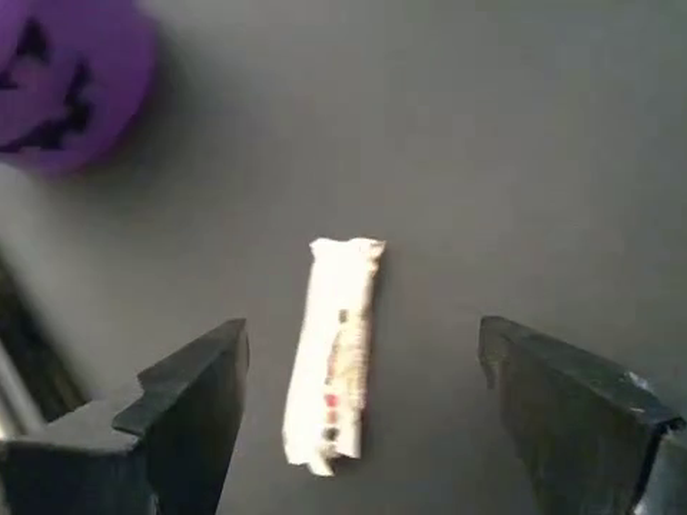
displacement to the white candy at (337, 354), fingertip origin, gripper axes 0.4 centimetres left, 2.3 centimetres down, 3.4 centimetres forward.
